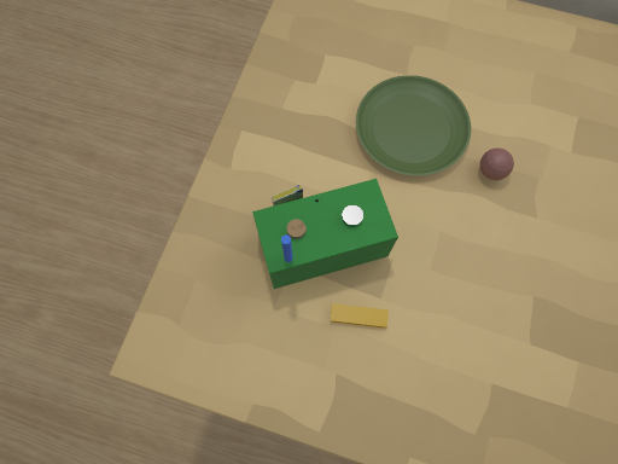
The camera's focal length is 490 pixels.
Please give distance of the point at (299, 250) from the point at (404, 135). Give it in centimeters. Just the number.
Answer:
25
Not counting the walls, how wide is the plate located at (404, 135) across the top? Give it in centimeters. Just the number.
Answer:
15
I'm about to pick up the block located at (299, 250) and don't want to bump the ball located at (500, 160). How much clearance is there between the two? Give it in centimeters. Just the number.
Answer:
15
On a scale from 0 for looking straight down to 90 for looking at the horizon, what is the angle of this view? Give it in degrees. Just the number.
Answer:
19
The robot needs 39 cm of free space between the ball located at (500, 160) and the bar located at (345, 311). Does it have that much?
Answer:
no
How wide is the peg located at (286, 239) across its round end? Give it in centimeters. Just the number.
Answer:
1
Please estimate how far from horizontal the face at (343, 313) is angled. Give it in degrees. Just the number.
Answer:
0
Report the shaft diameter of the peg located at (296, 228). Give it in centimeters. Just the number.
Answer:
2
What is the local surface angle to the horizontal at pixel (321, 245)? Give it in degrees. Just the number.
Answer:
0
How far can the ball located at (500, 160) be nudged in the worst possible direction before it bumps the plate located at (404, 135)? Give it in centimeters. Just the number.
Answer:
2
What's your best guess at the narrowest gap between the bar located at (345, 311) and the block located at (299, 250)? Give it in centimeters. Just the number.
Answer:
4
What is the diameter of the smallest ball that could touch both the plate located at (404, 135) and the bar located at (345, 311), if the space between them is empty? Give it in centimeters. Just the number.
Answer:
18
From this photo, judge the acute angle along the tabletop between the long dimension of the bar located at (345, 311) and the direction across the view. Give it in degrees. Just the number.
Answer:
7
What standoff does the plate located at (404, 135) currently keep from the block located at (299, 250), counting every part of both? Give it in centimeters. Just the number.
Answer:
5
